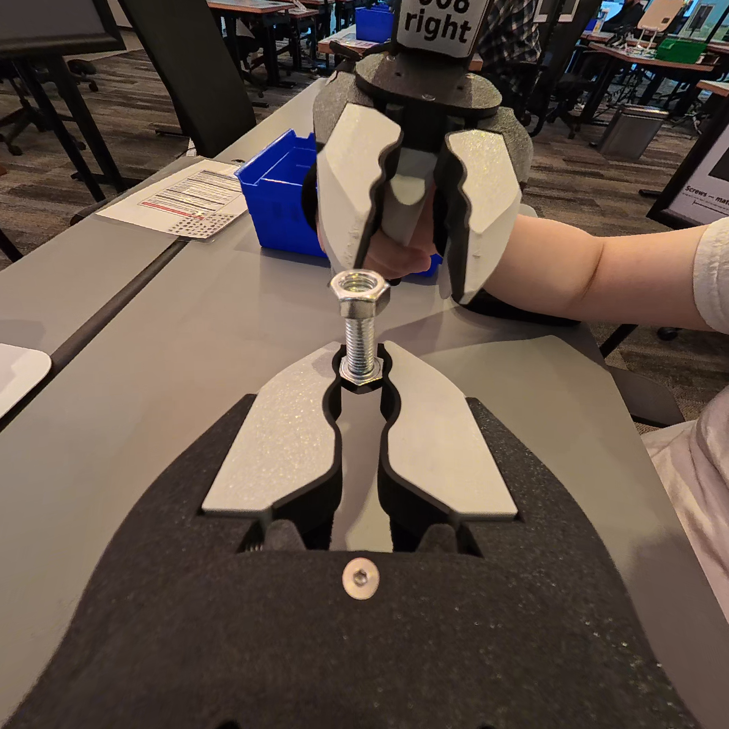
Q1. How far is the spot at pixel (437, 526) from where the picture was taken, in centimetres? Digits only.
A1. 6.0

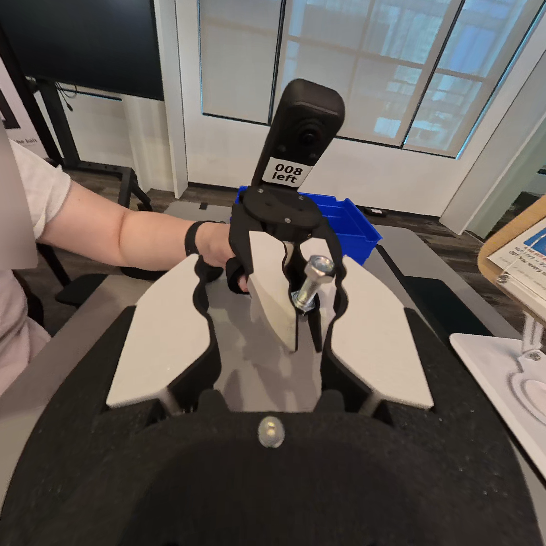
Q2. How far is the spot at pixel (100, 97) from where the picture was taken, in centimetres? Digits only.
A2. 223.0

